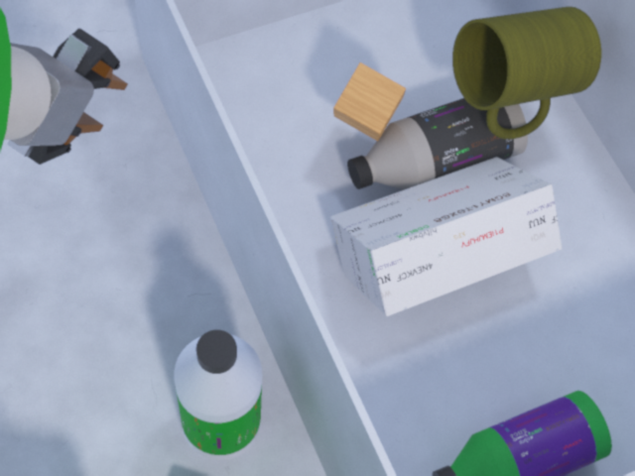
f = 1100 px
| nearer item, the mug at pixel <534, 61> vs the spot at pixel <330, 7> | mug at pixel <534, 61> |
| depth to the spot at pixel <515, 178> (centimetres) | 98.9 |
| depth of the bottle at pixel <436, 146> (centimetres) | 102.5 |
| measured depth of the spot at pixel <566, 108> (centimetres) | 113.3 |
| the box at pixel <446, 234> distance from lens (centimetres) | 93.7 |
